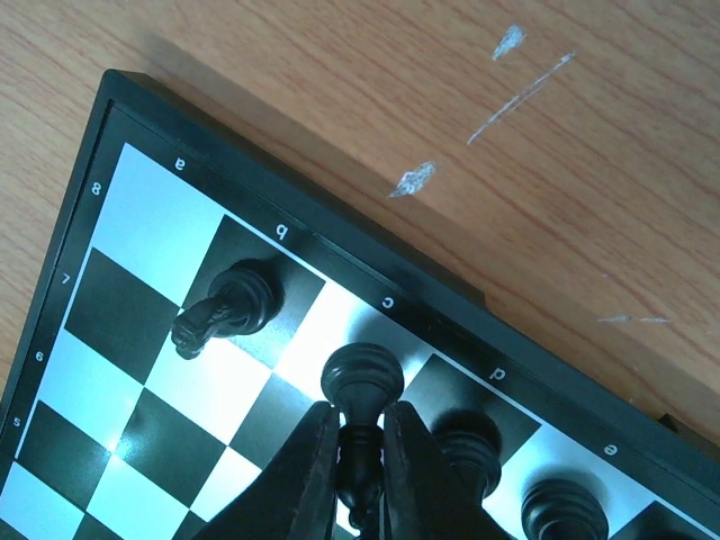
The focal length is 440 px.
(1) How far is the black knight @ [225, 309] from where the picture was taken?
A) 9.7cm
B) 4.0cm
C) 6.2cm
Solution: A
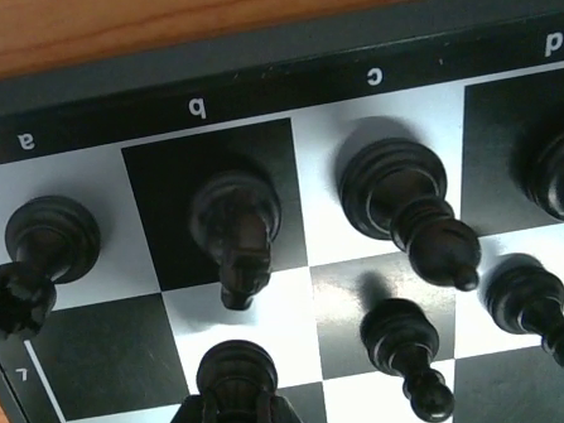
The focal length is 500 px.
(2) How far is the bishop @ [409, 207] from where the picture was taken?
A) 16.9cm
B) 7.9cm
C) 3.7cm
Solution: B
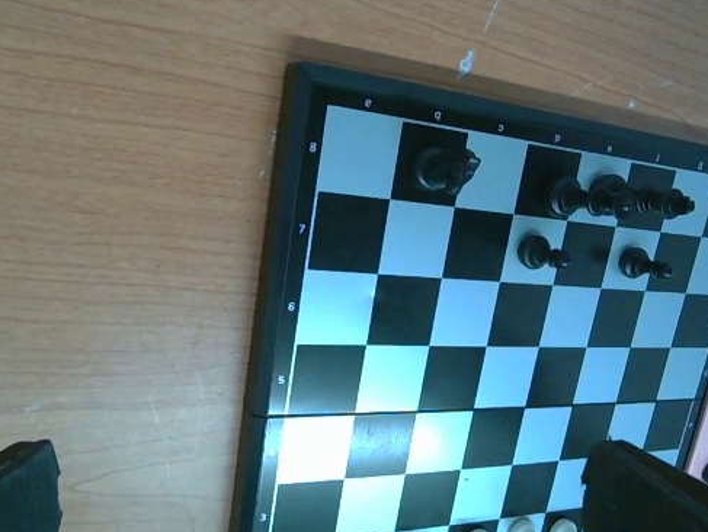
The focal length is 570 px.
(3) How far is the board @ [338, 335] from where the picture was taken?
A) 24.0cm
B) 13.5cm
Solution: A
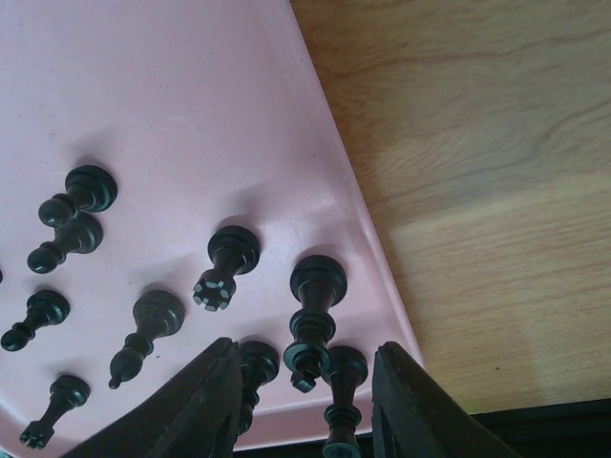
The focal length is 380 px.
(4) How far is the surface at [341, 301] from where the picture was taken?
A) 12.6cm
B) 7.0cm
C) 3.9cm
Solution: A
